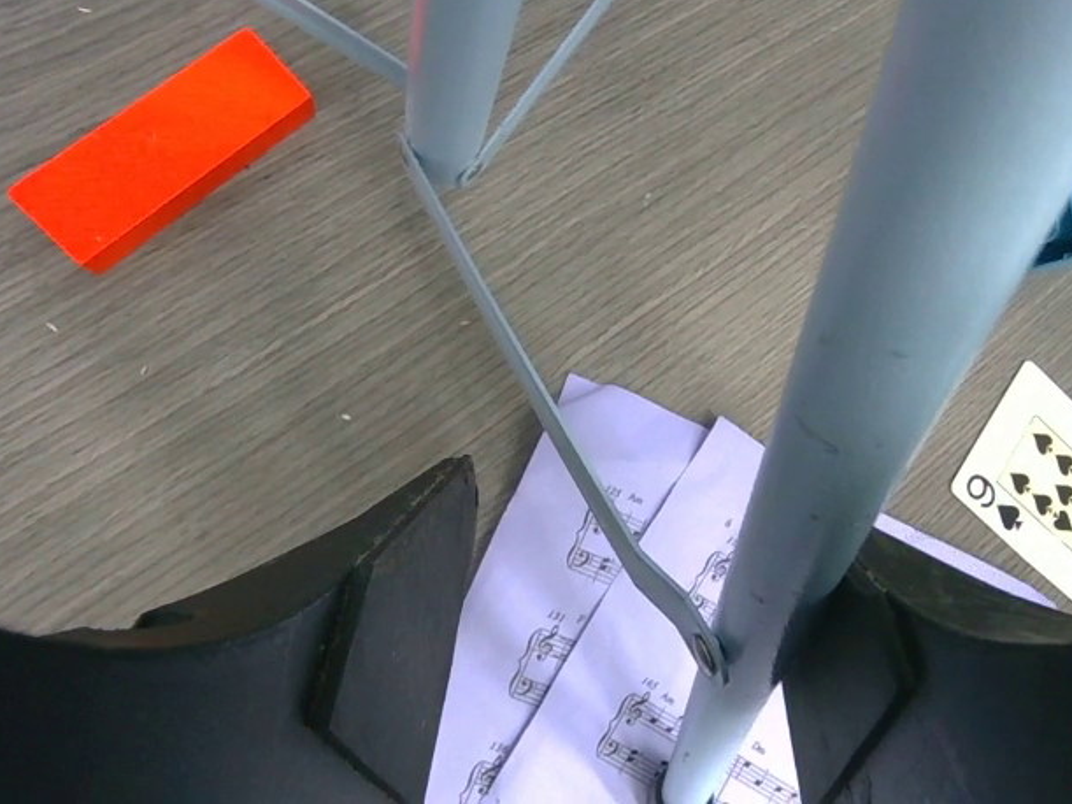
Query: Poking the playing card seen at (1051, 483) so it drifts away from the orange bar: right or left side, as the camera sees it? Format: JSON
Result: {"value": "left"}
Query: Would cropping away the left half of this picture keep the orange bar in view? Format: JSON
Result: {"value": "no"}
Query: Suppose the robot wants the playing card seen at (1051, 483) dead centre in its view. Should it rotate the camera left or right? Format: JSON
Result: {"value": "right"}
